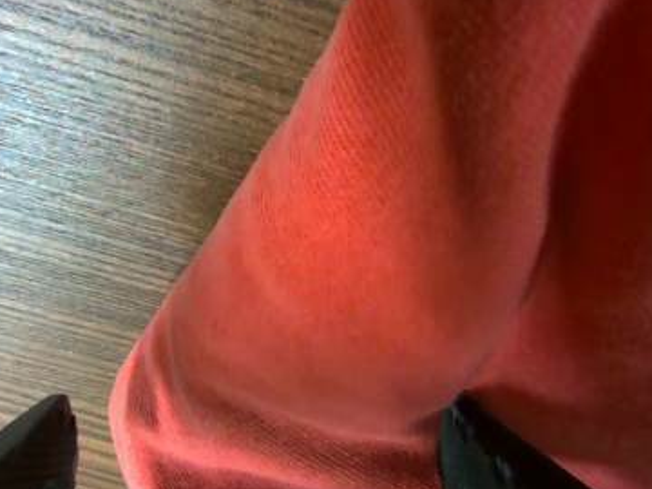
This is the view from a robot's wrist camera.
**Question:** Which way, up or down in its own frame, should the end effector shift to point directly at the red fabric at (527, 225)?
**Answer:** up

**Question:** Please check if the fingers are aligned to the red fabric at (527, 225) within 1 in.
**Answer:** no

